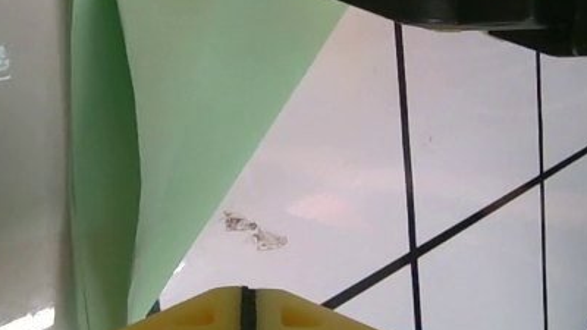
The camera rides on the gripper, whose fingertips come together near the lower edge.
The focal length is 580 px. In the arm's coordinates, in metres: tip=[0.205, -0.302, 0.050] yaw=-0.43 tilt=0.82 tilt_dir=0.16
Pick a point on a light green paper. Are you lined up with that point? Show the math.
Light green paper: pixel (222, 35)
Going straight down, the gripper lands at: (119, 256)
Offset right in the image ~ 0.027 m
Offset up in the image ~ 0.049 m
Image right, in the arm's axes = (cos(yaw), sin(yaw)) = (cos(-0.43), sin(-0.43)) = (0.909, -0.417)
Image up, in the arm's axes = (-sin(yaw), cos(yaw)) = (0.417, 0.909)
Move = offset right * image right + offset up * image up = 0.027 * (0.909, -0.417) + 0.049 * (0.417, 0.909) = (0.045, 0.033) m
Target = tip + move = (0.205, -0.302) + (0.045, 0.033) = (0.250, -0.269) m
Length of the move = sqrt(0.045**2 + 0.033**2) = 0.056 m
Lined up (within 0.02 m)? 0.056 >= 0.02, so no
